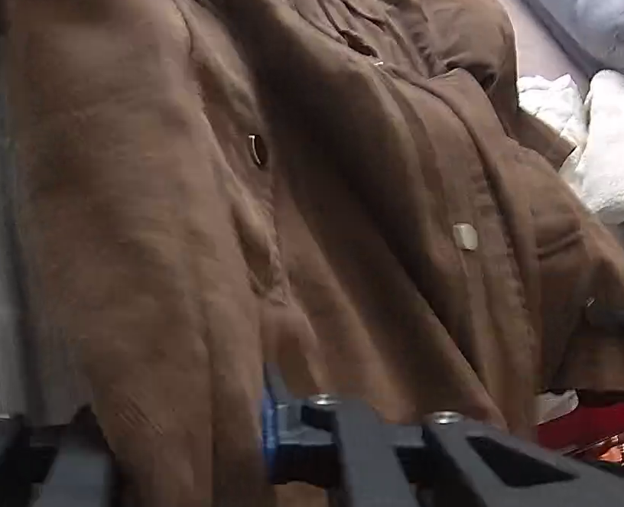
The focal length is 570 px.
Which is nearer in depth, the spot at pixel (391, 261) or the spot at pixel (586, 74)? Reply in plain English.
Between the spot at pixel (391, 261) and the spot at pixel (586, 74), the one that comes first in depth is the spot at pixel (391, 261).

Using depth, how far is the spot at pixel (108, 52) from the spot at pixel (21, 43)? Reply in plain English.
The real-world distance between the spot at pixel (108, 52) and the spot at pixel (21, 43) is approximately 2.1 cm.

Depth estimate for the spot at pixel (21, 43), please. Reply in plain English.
From the lens, the spot at pixel (21, 43) is about 10.6 cm away.

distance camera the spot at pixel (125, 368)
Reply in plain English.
The spot at pixel (125, 368) has a depth from the camera of 8.8 cm.

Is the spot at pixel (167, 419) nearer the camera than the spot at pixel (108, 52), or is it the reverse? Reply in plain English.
Of the spot at pixel (167, 419) and the spot at pixel (108, 52), the one in front from the camera's view is the spot at pixel (167, 419).

